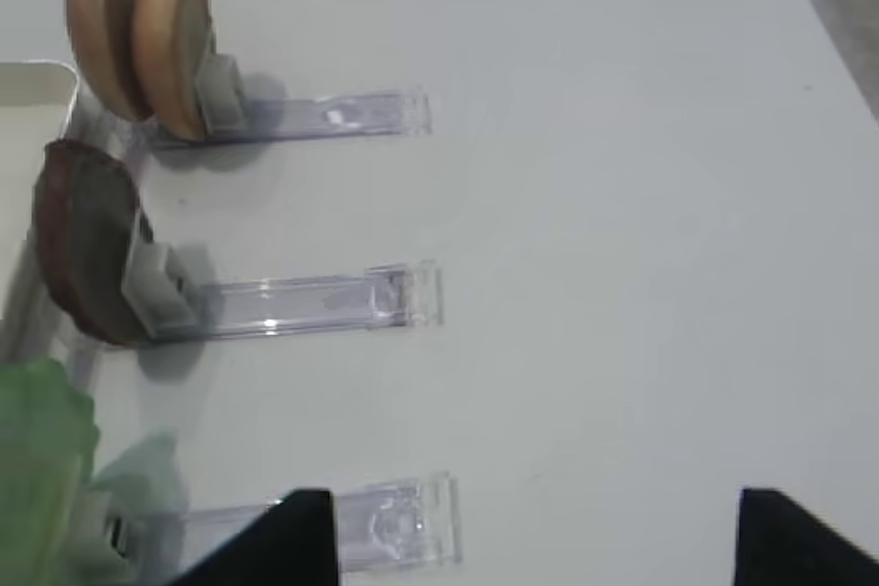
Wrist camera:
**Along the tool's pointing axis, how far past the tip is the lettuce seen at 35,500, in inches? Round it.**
Estimated 6 in.

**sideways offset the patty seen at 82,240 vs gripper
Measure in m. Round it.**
It's 0.18 m left.

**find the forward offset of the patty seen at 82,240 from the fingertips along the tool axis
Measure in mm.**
226 mm ahead.

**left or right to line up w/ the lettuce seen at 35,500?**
Left, I think.

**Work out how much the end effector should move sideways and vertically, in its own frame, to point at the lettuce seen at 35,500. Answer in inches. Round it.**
Move the gripper 7 in left and 3 in down.

